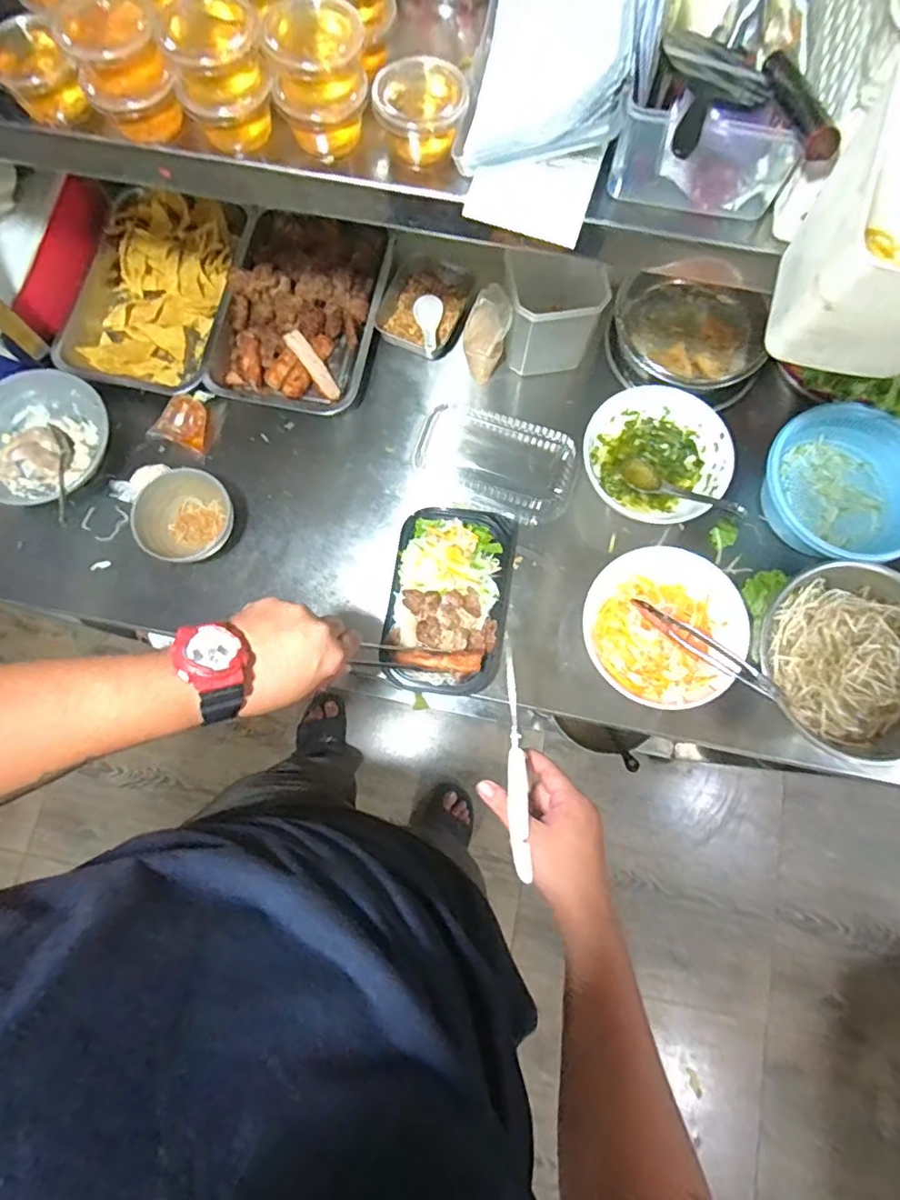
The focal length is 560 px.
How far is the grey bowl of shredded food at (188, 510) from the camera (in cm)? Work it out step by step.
Opposite edges: (129, 515), (234, 515)
Real size across the view ≈ 13.0 cm
Apparent size = 234 - 129 = 105 px
Depth = focal length * real size / apparent size = 560 * 13.0 / 105 = 69.3 cm
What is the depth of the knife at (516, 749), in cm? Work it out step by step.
Opposite edges: (511, 646), (521, 882)
Real size across the view ≈ 22.6 cm
Apparent size = sqrt((521 - 511)^2 + (882 - 646)^2) = 236 px
Depth = focal length * real size / apparent size = 560 * 22.6 / 236 = 53.6 cm
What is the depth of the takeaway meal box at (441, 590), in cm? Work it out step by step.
Opposite edges: (461, 508), (434, 692)
Real size across the view ≈ 22.4 cm
Apparent size = sqrt((461 - 434)^2 + (692 - 508)^2) = 186 px
Depth = focal length * real size / apparent size = 560 * 22.4 / 186 = 67.4 cm
